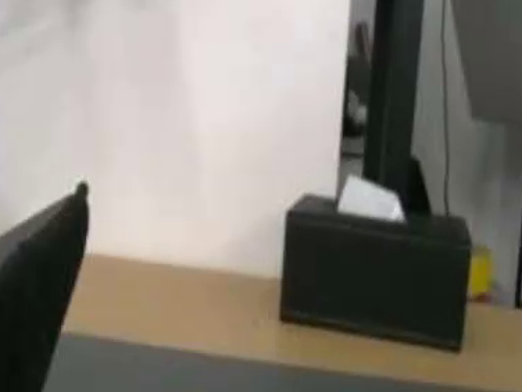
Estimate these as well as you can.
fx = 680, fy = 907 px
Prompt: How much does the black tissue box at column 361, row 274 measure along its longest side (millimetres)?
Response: 189 mm

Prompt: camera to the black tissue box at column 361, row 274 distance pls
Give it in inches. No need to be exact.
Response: 27 in

